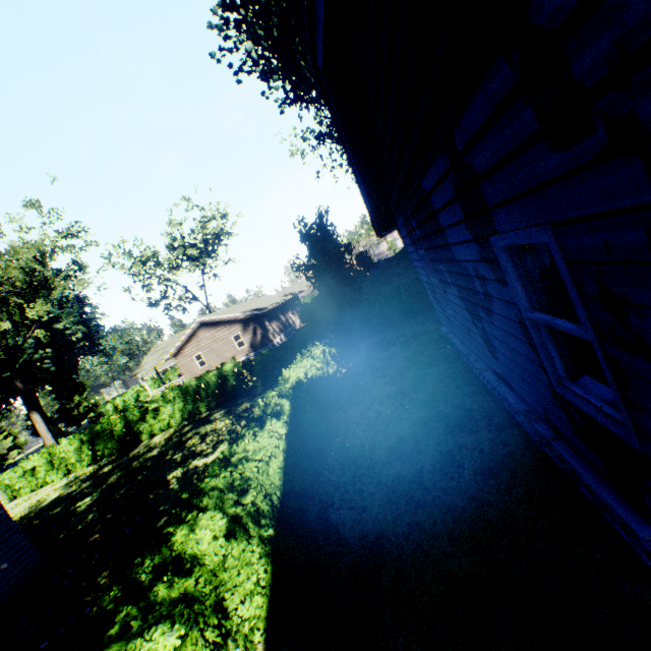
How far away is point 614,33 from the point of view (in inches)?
41.4

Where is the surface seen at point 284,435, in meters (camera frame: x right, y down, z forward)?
(-0.88, 2.35, 6.94)

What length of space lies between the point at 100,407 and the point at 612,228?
78210 mm

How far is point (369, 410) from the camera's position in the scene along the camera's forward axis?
9.53m

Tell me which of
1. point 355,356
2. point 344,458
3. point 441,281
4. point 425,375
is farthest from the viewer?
point 355,356

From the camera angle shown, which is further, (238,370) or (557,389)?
(238,370)

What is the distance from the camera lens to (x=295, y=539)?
5910 millimetres

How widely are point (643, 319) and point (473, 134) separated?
160cm

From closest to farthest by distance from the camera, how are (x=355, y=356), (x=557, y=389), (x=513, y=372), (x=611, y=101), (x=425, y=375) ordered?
(x=611, y=101), (x=557, y=389), (x=513, y=372), (x=425, y=375), (x=355, y=356)

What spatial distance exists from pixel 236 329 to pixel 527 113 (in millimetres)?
33343

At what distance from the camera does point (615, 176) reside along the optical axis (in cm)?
131

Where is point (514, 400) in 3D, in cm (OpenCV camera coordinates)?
(278, 110, 480)

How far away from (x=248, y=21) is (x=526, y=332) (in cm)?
1674

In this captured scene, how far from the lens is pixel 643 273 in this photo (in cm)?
140

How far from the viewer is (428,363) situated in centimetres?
1071

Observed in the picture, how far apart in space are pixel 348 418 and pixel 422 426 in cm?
284

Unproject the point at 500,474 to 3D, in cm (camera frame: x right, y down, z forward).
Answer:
(272, 231, 505)

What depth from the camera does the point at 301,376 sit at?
10469mm

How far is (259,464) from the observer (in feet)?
19.0

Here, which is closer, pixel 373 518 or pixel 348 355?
pixel 373 518

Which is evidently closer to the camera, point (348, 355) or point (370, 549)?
point (370, 549)

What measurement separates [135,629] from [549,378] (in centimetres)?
460

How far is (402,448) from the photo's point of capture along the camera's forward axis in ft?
22.9
